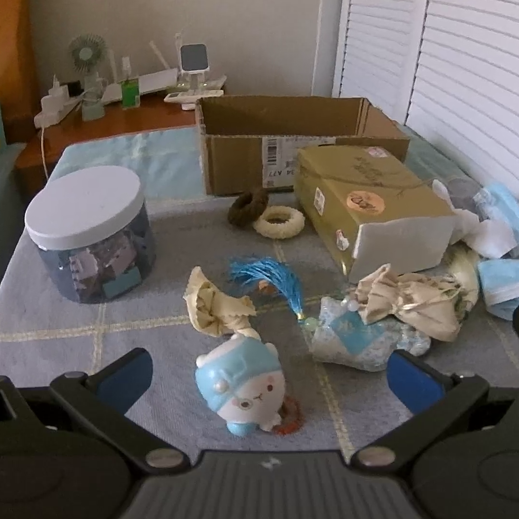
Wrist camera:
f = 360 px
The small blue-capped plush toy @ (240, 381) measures 4 cm across.
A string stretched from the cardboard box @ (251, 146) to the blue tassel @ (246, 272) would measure 13 cm.
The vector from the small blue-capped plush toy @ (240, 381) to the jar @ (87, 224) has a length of 14 cm.
